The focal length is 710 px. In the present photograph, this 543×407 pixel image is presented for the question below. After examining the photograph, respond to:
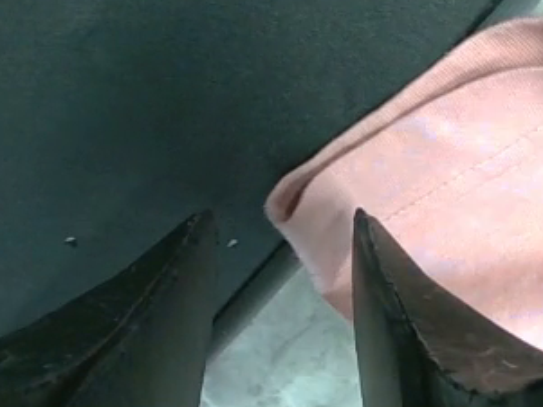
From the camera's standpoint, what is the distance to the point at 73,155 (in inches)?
6.03

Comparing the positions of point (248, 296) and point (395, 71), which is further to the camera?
point (248, 296)

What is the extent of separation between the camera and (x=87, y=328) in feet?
0.290

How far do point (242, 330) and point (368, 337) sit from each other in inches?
2.82

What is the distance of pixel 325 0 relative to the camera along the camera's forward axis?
137 millimetres

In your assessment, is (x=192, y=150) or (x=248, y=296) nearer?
(x=192, y=150)

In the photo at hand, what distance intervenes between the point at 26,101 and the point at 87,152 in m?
0.016

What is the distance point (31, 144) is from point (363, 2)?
0.076 m

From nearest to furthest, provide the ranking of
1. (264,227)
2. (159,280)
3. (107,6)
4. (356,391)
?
1. (159,280)
2. (107,6)
3. (264,227)
4. (356,391)

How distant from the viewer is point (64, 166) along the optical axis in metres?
0.154

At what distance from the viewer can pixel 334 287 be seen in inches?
6.53

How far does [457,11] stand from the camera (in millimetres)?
139

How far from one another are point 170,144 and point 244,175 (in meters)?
0.017

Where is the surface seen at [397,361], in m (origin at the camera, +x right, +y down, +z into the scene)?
(0.014, 0.017, 0.078)

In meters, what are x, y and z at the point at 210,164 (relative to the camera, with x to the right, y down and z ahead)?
(-0.013, -0.009, 0.155)

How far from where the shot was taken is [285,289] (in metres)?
0.172

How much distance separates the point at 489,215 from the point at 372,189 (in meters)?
0.029

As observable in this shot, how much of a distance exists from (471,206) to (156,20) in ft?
0.265

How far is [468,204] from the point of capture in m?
0.161

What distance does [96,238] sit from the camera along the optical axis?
6.43 inches

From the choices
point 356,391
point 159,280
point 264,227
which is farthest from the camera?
point 356,391

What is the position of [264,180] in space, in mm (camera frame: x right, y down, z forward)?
(-1, -5, 157)

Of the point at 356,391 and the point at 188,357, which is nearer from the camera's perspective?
the point at 188,357
